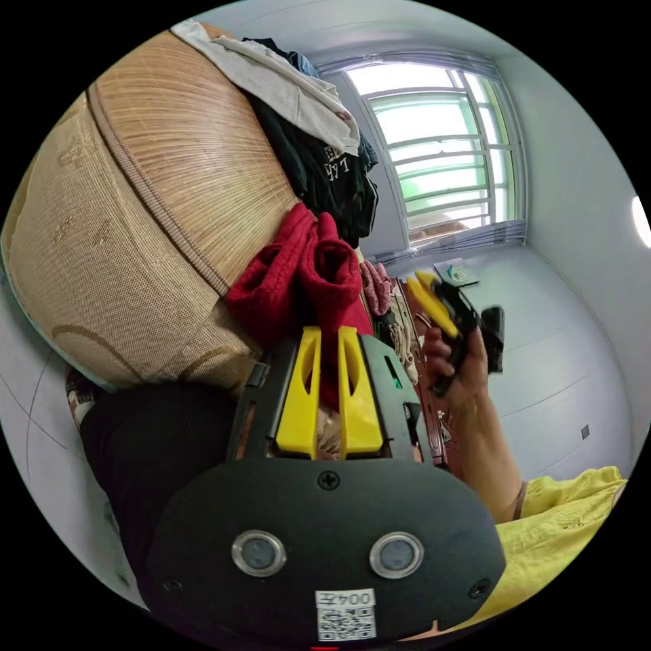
[request] Roughly how far is the spot at (239, 212) from the spot at (192, 261) in the actual scene, in centimeters? Reply in plain English.
[reply] It's about 12.9 centimeters.
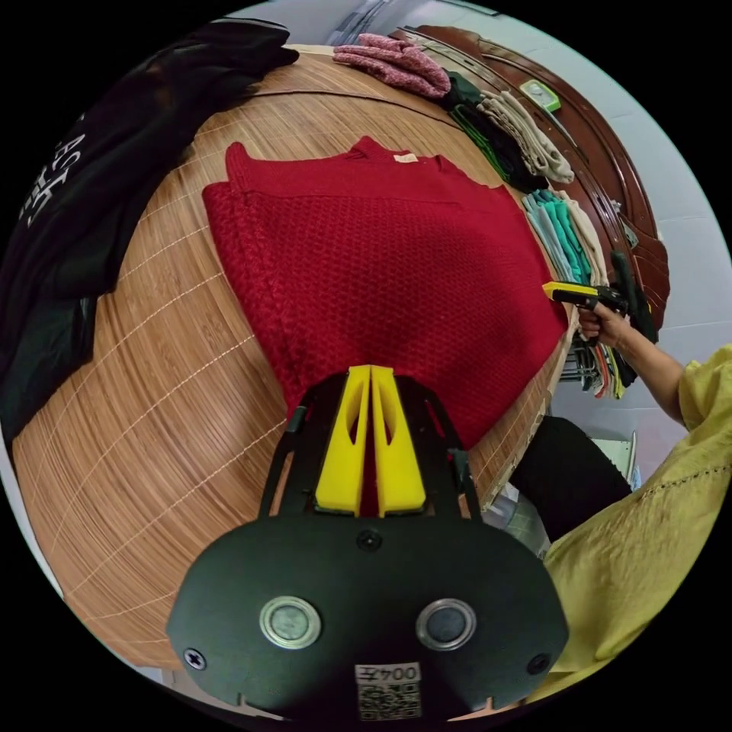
[request] Roughly how far is the spot at (356, 267) from the spot at (426, 201) in the actual scene, in centimeters? Reply in plain English.
[reply] It's about 19.7 centimeters.
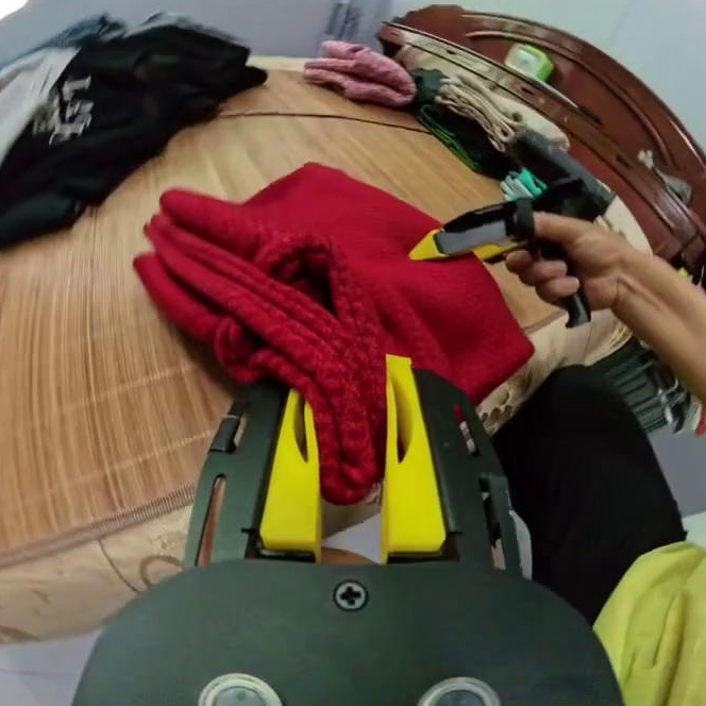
[request] Roughly how far is the spot at (218, 121) from the spot at (519, 410) in the actual scene, in centimeters? Reply in plain English.
[reply] It's about 97.7 centimeters.
